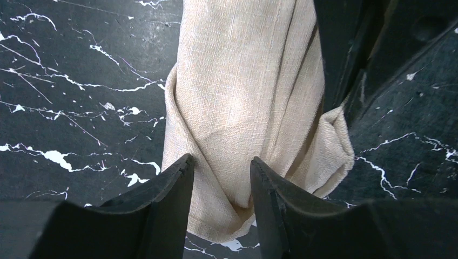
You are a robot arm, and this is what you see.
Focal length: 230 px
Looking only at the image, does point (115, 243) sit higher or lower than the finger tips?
lower
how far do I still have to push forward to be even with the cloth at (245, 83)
~41 millimetres
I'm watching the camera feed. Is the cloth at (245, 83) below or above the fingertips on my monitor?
above
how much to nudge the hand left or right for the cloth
16 millimetres to the right
